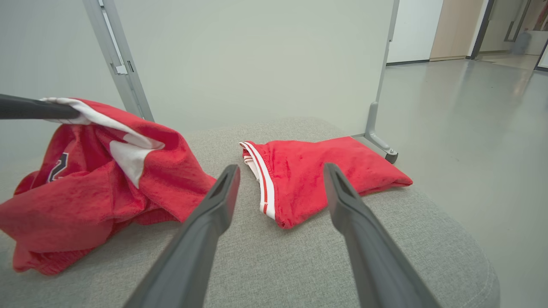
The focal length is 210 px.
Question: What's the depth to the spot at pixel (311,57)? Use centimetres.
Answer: 81.3 cm

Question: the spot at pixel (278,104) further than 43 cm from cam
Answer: yes

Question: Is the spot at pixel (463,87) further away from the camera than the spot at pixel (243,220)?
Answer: yes

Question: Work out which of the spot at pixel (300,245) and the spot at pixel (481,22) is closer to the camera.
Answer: the spot at pixel (300,245)

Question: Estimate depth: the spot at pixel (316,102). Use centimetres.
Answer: 91.4 cm

